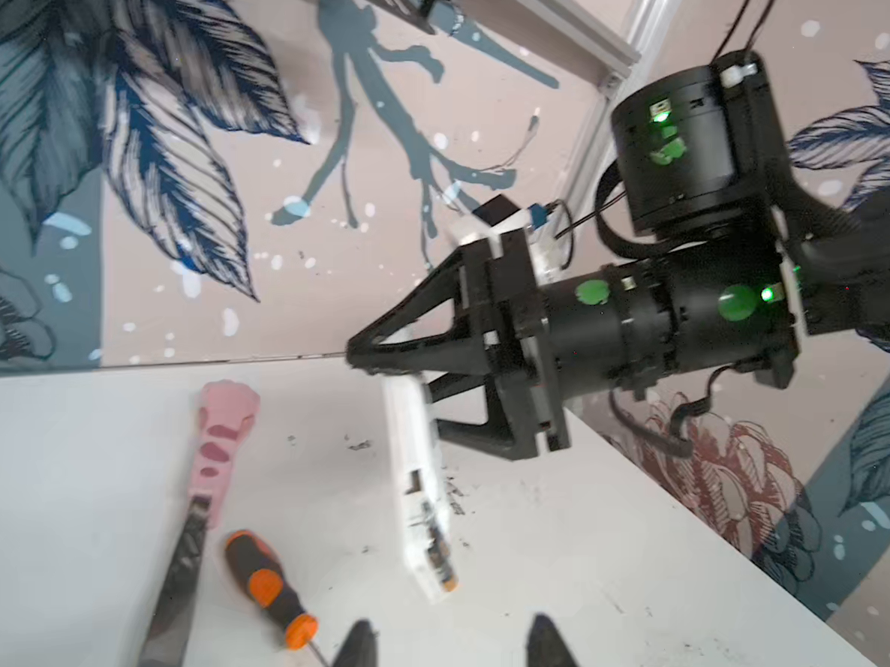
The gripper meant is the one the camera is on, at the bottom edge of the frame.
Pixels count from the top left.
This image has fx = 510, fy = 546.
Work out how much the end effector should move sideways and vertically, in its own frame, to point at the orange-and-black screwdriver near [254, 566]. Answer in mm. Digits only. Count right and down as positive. (-114, 158)
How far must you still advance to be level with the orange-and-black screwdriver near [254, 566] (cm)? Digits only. 15.6
